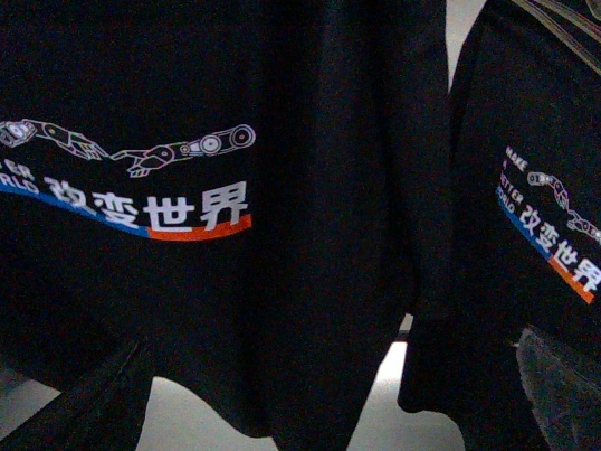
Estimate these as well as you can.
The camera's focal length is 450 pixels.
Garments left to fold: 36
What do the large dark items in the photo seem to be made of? Soft fabric
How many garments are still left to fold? There are 36 garments left to fold.
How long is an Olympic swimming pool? 50 metres
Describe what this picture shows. Two black garments are seen close up, each printed with robotic arms, white Chinese characters and a blue and orange stripe.
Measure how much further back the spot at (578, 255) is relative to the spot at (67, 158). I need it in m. 0.175
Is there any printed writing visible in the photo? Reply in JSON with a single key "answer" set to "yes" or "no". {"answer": "yes"}
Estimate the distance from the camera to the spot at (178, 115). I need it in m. 0.254
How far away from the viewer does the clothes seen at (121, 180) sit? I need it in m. 0.291
